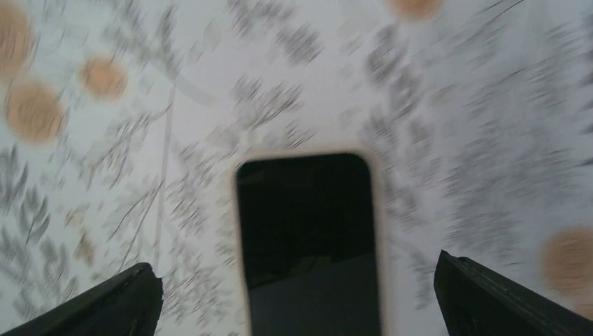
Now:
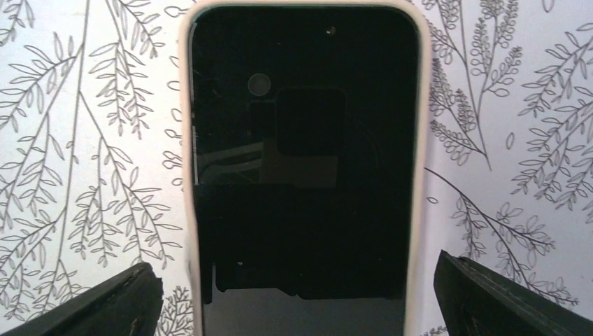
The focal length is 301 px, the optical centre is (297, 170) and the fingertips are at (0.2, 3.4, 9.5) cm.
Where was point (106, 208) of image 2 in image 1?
[181, 283]
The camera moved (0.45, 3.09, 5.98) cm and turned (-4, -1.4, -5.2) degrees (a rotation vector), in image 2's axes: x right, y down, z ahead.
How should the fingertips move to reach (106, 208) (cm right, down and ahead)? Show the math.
Match in image 1: (181, 283)
Lens distortion: small
Corrected for the turn = (181, 283) rotated by (4, 1.4, 5.2) degrees = (183, 249)
Disparity in x = 183 - 106 = 77 px
Pixels from centre = 183 - 297 = -114 px
Depth = (focal length * move right - pixels from centre * move ahead) / disparity = (301 * 0.45 - (-114) * 5.98) / 77 = (135.45 - (-681.72)) / 77 = 817.17 / 77 = 10.6 cm
Right of the camera = (x - centre x) * depth / focal length = (106 - 297) * 10.6 / 301 = -6.7 cm
Down from the camera = (y - centre y) * depth / focal length = (208 - 170) * 10.6 / 301 = 1.3 cm
Offset = (right, down, depth) - fingertips = (-6.7, 1.3, 10.6) - (0.2, 3.4, 9.5) = (-6.9, -2.1, 1.1) cm
Between the fingers? no
